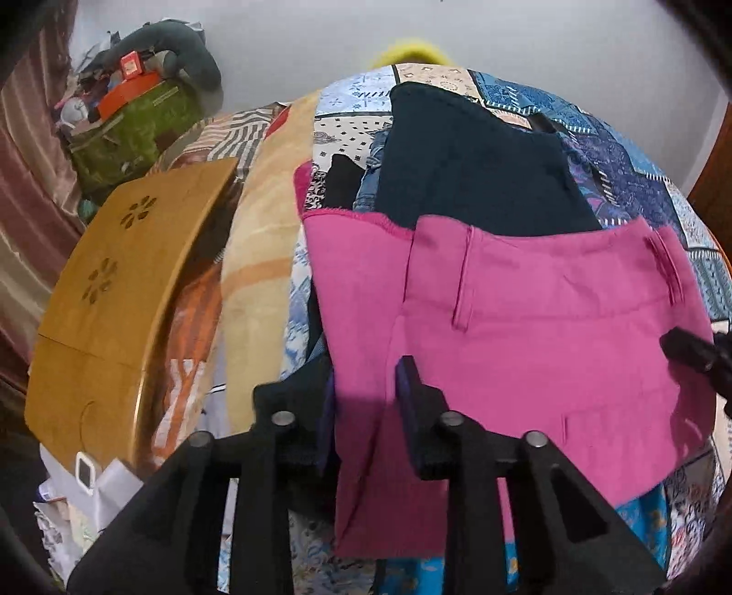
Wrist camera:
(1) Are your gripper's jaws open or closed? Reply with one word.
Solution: Open
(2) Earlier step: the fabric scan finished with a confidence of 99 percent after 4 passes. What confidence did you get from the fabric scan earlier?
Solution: The fabric scan finished with a confidence of 99 percent.
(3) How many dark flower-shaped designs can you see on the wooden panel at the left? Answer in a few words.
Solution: Two flower designs
(4) Looking at this photo, what's the depth of the folded pink pants at pixel (526, 321)? Tell me briefly.
Solution: Its depth is about 126mm.
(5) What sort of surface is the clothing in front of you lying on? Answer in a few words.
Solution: A patterned patchwork-style fabric cover
